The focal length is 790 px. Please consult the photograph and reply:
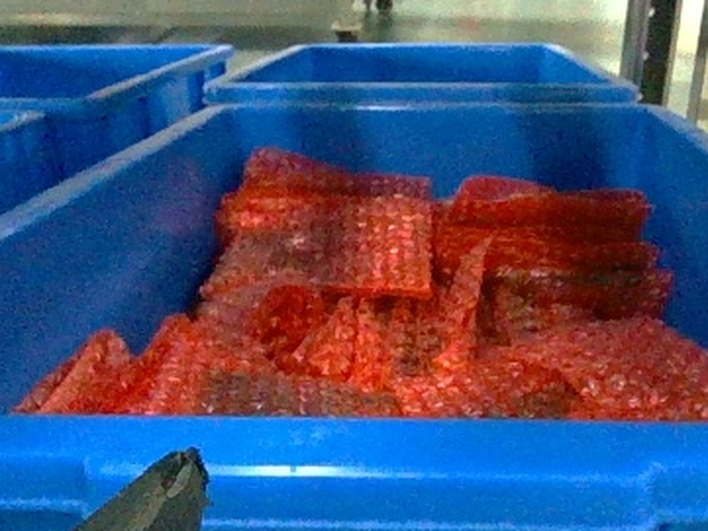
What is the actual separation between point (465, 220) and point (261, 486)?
15.07 inches

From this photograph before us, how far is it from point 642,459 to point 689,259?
33.5cm

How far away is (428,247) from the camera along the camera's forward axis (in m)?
0.493

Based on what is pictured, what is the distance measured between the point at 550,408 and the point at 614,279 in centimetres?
20.0

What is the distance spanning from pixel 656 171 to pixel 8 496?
19.08 inches

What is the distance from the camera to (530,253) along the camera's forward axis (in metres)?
0.502

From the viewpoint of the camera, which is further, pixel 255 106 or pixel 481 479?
pixel 255 106

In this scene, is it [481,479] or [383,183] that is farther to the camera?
[383,183]

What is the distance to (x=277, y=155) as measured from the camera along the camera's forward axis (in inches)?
23.39

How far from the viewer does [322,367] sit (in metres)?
0.373

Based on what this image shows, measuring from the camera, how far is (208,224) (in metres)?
0.553

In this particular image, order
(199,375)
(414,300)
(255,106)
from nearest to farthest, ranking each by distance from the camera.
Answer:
(199,375) → (414,300) → (255,106)

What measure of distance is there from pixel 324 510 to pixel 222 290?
33.6cm

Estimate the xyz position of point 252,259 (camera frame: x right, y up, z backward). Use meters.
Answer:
(-0.063, 0.003, -0.510)

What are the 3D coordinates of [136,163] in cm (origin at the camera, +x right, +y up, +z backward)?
(-11.8, 5.6, -44.8)

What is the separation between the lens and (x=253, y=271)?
0.494 meters

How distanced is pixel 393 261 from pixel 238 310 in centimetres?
10.6

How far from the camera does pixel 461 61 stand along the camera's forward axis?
1.058 meters

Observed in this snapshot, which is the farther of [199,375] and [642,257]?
[642,257]

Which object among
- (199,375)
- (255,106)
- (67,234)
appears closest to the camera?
(199,375)

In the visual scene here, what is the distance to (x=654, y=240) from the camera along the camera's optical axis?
52.7 cm

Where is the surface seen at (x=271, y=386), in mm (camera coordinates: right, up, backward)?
(-34, -52, -337)

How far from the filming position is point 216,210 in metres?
0.573
